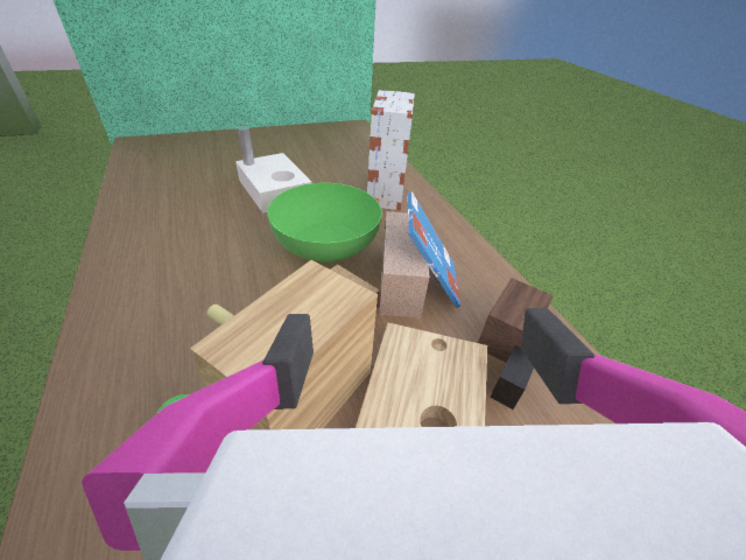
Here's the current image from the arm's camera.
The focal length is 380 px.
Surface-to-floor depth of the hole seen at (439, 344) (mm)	9
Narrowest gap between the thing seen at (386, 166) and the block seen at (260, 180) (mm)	92
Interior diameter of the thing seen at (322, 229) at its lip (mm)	152
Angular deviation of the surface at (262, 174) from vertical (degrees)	90
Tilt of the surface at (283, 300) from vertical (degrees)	90
